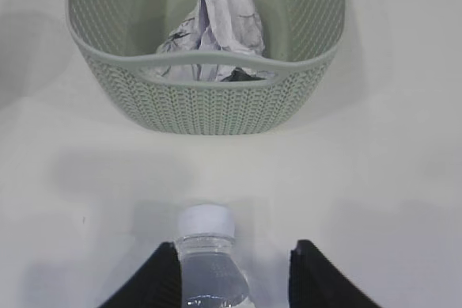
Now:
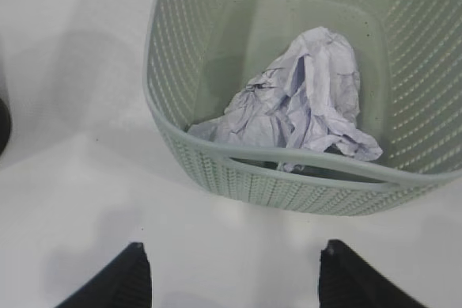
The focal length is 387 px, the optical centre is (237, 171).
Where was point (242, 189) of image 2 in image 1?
[167, 109]
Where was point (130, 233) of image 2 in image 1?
[81, 172]
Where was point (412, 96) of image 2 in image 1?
[304, 30]
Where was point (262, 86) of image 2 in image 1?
[179, 35]
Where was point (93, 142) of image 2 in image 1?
[37, 103]
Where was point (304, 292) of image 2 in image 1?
[235, 196]
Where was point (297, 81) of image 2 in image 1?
[204, 22]
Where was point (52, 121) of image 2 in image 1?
out of view
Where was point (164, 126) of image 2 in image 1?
[89, 51]
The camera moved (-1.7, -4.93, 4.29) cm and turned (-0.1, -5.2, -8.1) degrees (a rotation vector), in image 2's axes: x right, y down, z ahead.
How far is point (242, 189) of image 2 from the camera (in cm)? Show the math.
In image 1: (167, 109)
Lens distortion: small
With the camera's turn undone = (167, 109) rotated by (0.1, 5.2, 8.1) degrees = (212, 102)
Parallax in y = 102 − 189 = -87 px
Pixels from centre = 102 − 171 = -69 px
Depth = (focal length × move down − pixels from centre × move ahead) ÷ parallax = (387 × (-4.93) − (-69) × 4.29) ÷ (-87) = (-1907.91 − (-296.01)) ÷ (-87) = -1611.9 ÷ (-87) = 18.5 cm
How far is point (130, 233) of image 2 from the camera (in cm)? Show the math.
In image 1: (81, 172)
Lens distortion: small
With the camera's turn undone = (81, 172) rotated by (0.1, 5.2, 8.1) degrees = (122, 152)
Parallax in y = 152 − 233 = -81 px
Pixels from centre = 152 − 171 = -19 px
Depth = (focal length × move down − pixels from centre × move ahead) ÷ parallax = (387 × (-4.93) − (-19) × 4.29) ÷ (-81) = (-1907.91 − (-81.51)) ÷ (-81) = -1826.4 ÷ (-81) = 22.5 cm
